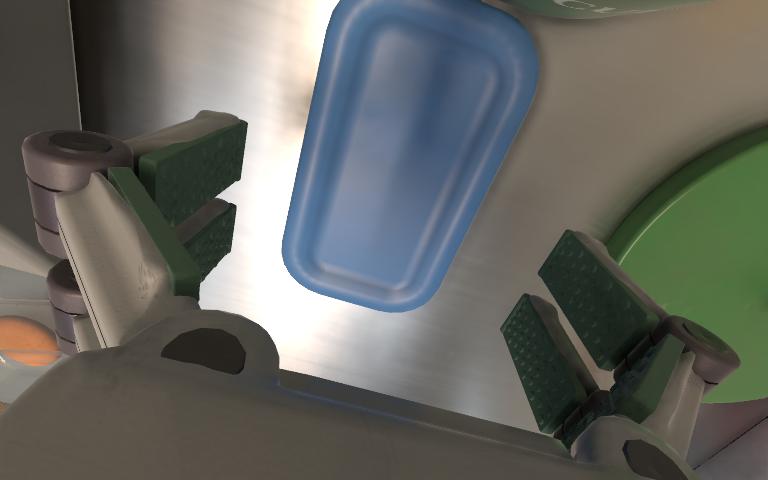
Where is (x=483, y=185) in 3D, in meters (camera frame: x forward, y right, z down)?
(0.179, 0.051, -0.028)

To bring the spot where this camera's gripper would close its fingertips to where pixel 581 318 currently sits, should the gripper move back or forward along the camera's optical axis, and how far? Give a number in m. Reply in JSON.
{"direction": "back", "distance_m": 0.025}

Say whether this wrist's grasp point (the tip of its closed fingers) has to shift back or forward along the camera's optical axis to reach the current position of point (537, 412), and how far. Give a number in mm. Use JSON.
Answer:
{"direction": "back", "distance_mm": 18}

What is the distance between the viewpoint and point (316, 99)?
0.16 metres

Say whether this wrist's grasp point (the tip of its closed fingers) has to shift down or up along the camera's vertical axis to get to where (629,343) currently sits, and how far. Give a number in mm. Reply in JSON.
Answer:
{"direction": "down", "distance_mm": 26}

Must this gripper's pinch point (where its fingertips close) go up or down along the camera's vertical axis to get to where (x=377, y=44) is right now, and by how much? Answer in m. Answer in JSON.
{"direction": "up", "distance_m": 0.086}

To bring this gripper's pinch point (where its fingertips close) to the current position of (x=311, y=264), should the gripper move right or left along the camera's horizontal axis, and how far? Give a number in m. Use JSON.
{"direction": "left", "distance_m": 0.047}

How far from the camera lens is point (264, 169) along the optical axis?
7.77 inches

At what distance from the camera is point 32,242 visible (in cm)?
16.6

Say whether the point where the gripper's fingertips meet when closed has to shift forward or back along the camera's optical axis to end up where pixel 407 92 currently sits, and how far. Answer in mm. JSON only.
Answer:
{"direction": "forward", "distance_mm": 34}

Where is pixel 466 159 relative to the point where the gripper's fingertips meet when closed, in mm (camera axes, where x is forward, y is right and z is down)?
(48, 39, -40)

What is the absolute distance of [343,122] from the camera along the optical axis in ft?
0.56

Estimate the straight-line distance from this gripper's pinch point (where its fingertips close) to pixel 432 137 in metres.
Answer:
0.07

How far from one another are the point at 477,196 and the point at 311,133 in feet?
0.29

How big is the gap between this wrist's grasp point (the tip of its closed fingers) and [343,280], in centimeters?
9.4

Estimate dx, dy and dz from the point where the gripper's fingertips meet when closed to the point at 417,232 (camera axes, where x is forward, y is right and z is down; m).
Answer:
(0.069, 0.016, -0.004)

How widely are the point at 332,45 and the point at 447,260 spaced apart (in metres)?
0.12

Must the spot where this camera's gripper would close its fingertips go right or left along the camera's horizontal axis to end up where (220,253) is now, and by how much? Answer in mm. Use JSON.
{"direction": "left", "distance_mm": 60}

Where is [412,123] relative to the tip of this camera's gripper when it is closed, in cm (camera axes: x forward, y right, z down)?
(4.1, 1.1, -5.6)

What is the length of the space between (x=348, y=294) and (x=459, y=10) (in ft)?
0.51
